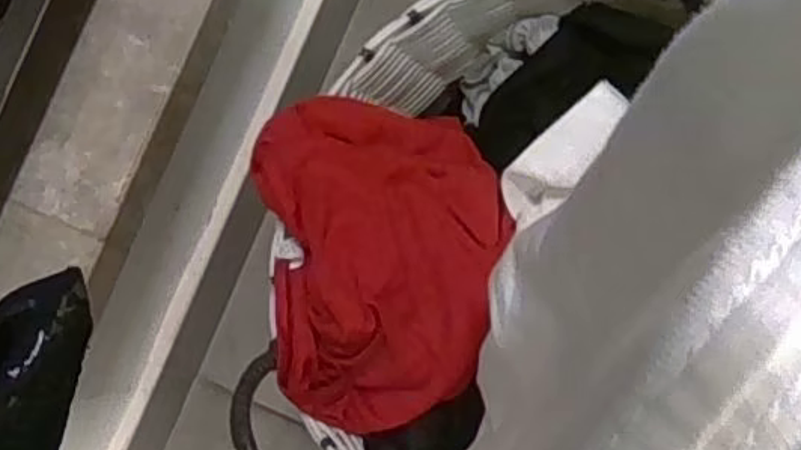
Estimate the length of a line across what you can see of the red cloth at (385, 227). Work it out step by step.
Physical span ≈ 19.5 cm
Edge pixels: (370, 105), (410, 421)
Span in the image = sqrt((410 - 370)^2 + (421 - 105)^2) = 319 px
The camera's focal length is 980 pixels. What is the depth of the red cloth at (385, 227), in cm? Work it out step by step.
Depth = focal length * physical span / span in the image = 980 * 19.5 / 319 = 59.9 cm
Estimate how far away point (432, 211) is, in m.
0.574
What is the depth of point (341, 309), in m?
0.591
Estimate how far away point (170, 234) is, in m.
0.846
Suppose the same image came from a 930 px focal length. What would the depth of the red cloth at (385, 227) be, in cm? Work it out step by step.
Depth = focal length * physical span / span in the image = 930 * 19.5 / 319 = 56.8 cm
